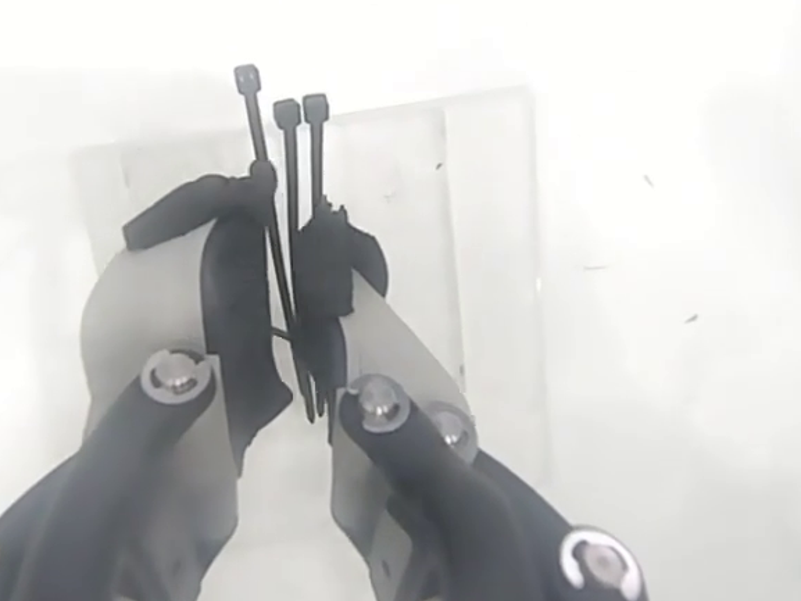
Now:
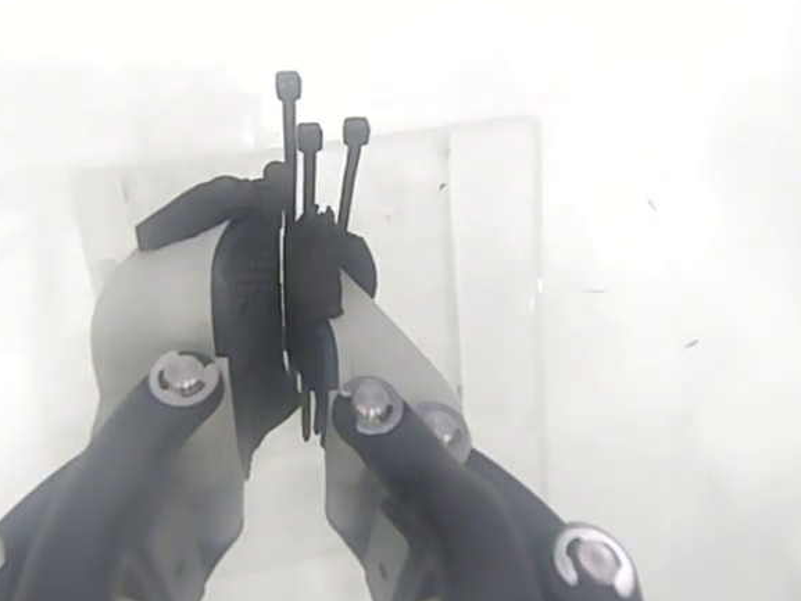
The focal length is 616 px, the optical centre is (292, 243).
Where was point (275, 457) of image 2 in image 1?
[280, 442]
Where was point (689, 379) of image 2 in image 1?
[689, 356]
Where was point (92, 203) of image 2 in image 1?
[94, 187]
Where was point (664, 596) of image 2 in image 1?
[668, 584]
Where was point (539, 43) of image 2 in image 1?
[532, 23]
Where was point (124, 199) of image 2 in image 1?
[125, 184]
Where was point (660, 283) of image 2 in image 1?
[658, 261]
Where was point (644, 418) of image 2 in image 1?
[646, 396]
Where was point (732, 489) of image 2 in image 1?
[735, 465]
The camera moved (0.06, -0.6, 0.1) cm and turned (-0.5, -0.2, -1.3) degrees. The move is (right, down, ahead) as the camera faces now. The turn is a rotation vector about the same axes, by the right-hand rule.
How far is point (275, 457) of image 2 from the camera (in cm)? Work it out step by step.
Same point in image 1: (280, 442)
Lens distortion: small
With the camera's turn undone = (280, 442) rotated by (0.5, 0.2, 1.3) degrees = (278, 436)
Shift in y = 436 - 457 = -21 px
Pixels from centre = 436 - 243 = 193 px
Depth = (focal length × move down - pixels from centre × move ahead) / shift = (616 × (-0.6) - 193 × 0.1) / (-21) = (-369.6 - 19.3) / (-21) = -388.9 / (-21) = 18.5 cm
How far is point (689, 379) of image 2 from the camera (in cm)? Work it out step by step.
Same point in image 1: (689, 356)
Lens distortion: small
With the camera's turn undone = (689, 356) rotated by (0.5, 0.2, 1.3) degrees = (689, 360)
Shift in y = 360 - 379 = -19 px
Pixels from centre = 360 - 243 = 117 px
Depth = (focal length × move down - pixels from centre × move ahead) / shift = (616 × (-0.6) - 117 × 0.1) / (-19) = (-369.6 - 11.7) / (-19) = -381.3 / (-19) = 20.1 cm
